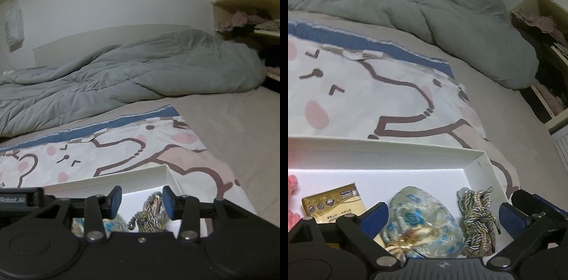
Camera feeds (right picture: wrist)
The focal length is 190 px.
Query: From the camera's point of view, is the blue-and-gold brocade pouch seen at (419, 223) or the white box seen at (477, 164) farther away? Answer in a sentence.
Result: My answer is the white box.
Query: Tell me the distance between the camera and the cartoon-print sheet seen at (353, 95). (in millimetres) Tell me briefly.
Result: Looks like 254 mm.
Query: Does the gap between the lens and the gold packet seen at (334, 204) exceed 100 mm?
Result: Yes
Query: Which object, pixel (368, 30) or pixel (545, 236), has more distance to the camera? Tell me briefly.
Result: Farther: pixel (368, 30)
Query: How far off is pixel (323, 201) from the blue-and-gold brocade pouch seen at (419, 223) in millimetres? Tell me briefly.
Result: Looks like 85 mm.
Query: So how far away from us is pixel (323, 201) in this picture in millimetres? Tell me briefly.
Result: Close to 134 mm.
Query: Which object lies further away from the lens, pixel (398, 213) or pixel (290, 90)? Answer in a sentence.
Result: Pixel (290, 90) is further.
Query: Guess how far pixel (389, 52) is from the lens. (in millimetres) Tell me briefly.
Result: 375 mm from the camera.
